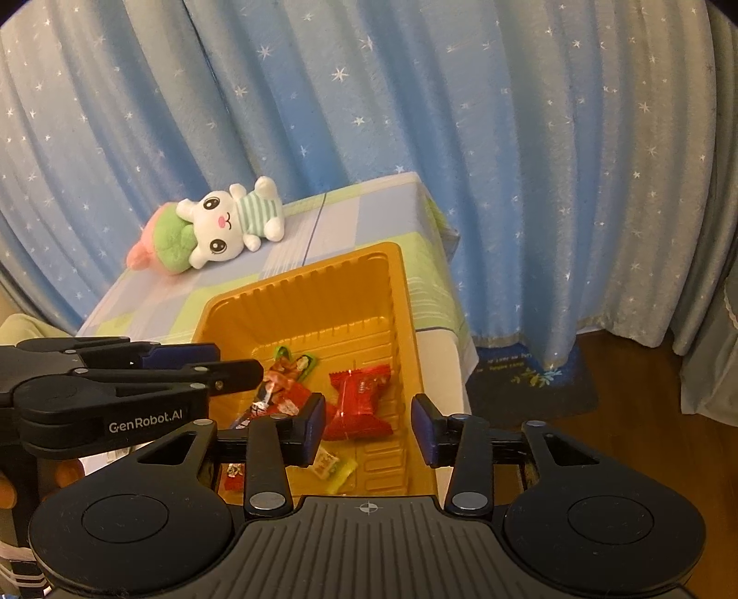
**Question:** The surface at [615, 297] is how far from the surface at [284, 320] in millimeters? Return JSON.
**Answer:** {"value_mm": 1077}

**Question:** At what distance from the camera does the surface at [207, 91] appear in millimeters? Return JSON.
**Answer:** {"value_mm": 532}

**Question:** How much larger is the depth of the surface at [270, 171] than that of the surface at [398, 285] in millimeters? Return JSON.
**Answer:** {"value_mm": 412}

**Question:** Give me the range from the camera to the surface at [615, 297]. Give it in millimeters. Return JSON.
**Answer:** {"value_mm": 930}

